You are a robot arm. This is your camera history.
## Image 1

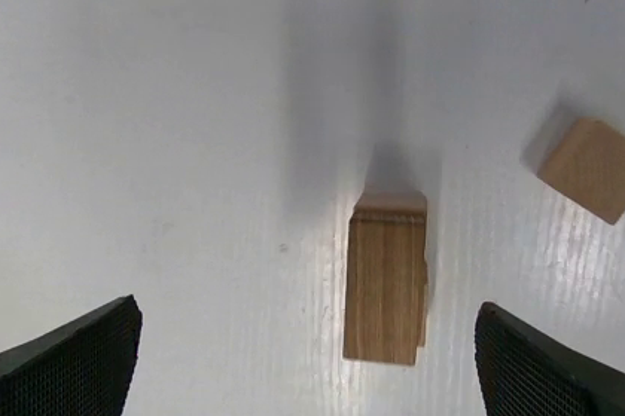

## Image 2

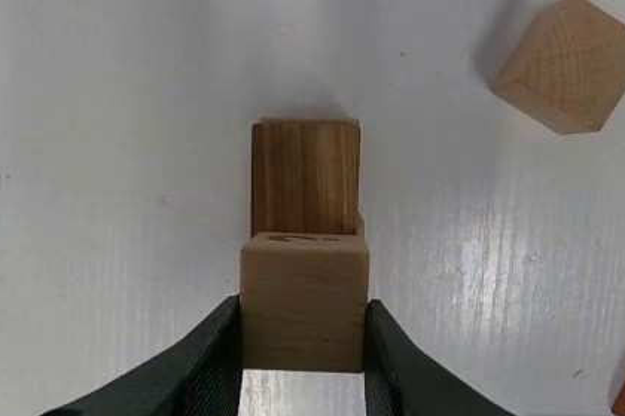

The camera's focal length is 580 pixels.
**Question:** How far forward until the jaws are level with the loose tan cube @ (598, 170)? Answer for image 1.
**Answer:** About 8.1 centimetres.

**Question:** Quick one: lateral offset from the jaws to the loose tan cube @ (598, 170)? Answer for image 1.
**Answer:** Right 10.8 centimetres.

